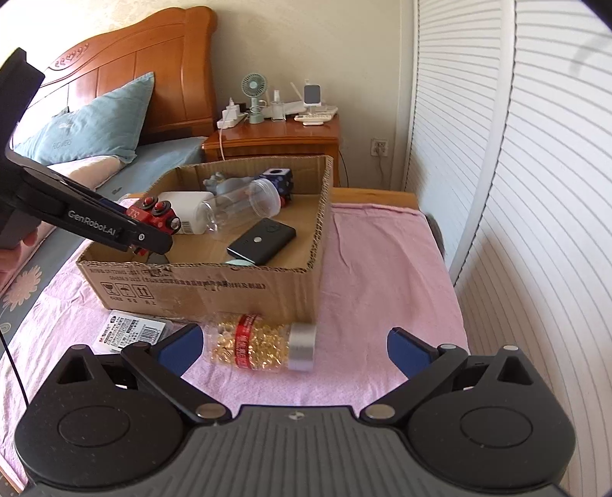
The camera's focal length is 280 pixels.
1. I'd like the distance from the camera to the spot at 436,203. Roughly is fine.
about 91 cm
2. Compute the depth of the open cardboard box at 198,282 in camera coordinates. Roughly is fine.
about 22 cm
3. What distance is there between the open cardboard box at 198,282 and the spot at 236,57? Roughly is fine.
about 122 cm
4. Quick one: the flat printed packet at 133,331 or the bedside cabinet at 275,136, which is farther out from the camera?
the bedside cabinet
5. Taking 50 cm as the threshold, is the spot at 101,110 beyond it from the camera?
yes
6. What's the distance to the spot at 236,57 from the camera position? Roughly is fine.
about 104 cm
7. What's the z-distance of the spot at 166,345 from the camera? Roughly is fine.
about 10 cm
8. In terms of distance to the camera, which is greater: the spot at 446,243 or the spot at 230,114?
the spot at 230,114
